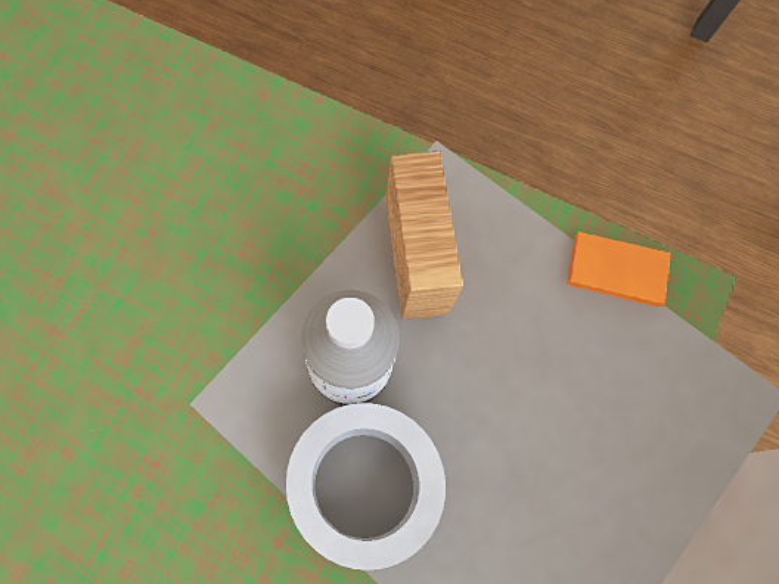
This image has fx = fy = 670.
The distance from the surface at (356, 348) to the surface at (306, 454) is 10.2 cm.
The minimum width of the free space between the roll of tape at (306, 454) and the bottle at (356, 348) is 0.5 cm.
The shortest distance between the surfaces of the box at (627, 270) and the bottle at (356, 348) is 16.2 cm.
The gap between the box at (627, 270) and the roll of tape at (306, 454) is 18.1 cm.
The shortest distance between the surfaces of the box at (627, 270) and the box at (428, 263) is 10.3 cm.
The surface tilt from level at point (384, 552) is 0°.
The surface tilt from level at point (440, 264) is 0°.
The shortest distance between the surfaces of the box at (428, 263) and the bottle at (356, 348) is 2.4 cm.
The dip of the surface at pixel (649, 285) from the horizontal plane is 0°.
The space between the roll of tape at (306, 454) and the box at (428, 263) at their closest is 8.1 cm.
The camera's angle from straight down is 18°.
